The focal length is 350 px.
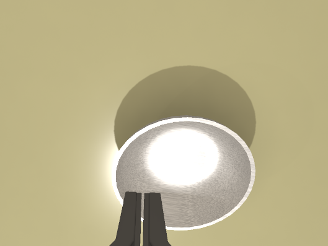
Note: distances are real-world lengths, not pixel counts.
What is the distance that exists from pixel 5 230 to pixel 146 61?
0.718ft

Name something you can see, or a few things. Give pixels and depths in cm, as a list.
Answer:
- bowl (186,169): 29.3 cm

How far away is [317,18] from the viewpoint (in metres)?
0.240

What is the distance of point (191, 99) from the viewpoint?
0.869ft

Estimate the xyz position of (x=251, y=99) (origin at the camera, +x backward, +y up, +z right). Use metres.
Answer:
(-0.267, 0.018, 0.065)

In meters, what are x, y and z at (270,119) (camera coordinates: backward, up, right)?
(-0.277, 0.003, 0.081)

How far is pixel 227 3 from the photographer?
0.232 meters

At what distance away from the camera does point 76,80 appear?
25.3 cm

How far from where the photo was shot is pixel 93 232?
33.1 centimetres

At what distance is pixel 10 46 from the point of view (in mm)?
237

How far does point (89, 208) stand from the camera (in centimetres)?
31.6

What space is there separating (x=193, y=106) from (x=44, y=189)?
151 mm

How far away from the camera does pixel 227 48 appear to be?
0.809ft
